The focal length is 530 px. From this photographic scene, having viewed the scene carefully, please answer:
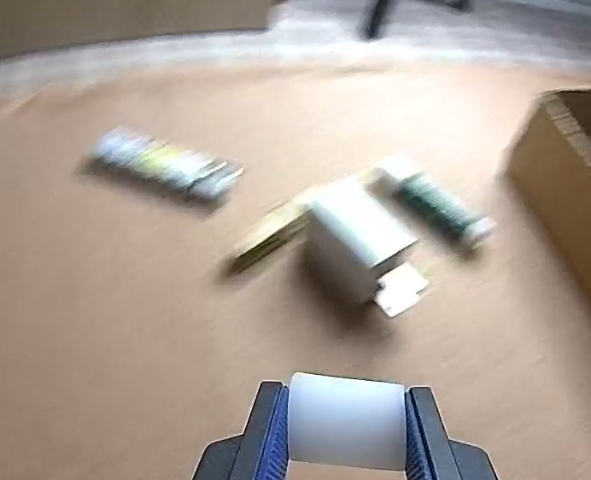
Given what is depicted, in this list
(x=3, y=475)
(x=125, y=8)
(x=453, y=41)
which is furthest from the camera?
(x=453, y=41)

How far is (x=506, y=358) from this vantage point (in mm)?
238

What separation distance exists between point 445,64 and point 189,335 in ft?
0.99

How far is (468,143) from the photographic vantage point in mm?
334

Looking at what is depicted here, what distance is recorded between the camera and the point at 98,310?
228mm

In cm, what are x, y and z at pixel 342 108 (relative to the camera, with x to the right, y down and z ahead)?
(3.0, -8.7, 33.7)

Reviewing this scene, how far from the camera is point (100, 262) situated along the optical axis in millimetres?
243

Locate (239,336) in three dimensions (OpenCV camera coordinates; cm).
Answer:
(-2.5, 4.3, 22.9)

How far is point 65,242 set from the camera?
24.7cm

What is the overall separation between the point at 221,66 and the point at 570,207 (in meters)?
0.24

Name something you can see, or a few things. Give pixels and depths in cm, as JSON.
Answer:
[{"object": "box", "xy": [582, 183], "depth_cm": 25.1}, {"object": "green-and-white tube", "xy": [430, 204], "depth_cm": 27.9}, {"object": "flat patterned strip", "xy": [163, 166], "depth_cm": 27.3}, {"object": "brown felt table", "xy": [2, 447], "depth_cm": 18.2}, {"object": "small white block", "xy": [343, 423], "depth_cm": 10.8}, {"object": "white charger", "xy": [354, 237], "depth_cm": 22.8}]

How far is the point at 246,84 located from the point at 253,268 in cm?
14.6

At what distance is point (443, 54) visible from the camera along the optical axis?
0.41 meters

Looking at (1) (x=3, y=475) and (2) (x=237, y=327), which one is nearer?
(1) (x=3, y=475)

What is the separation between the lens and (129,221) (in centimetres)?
26.0

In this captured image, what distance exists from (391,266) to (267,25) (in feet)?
0.83

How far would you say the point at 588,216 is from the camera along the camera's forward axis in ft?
0.82

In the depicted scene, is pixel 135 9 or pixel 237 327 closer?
pixel 237 327
